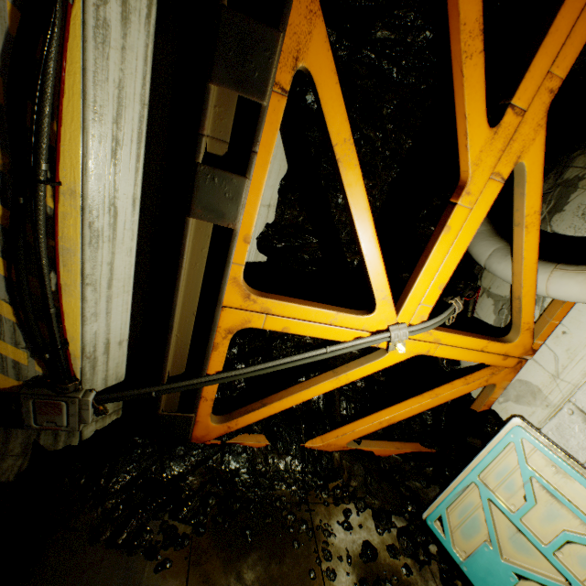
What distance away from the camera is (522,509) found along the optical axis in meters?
3.39

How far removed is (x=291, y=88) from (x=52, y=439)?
5.16 metres

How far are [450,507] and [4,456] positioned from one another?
219 inches

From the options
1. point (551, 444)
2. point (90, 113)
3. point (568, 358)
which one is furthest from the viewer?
point (568, 358)

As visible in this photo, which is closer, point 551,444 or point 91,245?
point 91,245

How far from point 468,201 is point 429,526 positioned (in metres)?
4.25

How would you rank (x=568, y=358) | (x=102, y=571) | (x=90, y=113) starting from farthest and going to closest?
(x=568, y=358) → (x=102, y=571) → (x=90, y=113)

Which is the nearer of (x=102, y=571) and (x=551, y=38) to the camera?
(x=551, y=38)

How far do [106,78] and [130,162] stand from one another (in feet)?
1.98

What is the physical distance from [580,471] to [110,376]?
5441mm

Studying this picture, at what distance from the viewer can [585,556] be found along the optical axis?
3021mm

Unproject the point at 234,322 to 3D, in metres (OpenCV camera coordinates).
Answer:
(-0.65, 0.33, 3.28)

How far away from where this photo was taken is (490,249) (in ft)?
14.3

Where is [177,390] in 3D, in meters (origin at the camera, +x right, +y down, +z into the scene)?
(-1.37, 1.16, 3.47)

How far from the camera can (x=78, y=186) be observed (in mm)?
2395

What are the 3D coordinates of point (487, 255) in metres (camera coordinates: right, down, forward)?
(2.91, -0.56, 4.39)

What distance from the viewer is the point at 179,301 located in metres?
3.15

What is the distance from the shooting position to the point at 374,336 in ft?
11.9

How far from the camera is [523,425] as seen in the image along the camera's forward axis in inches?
143

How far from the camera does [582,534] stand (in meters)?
3.05

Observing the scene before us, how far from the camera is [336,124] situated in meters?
2.52

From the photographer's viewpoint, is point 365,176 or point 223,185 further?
point 365,176

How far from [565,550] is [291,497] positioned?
3.06m
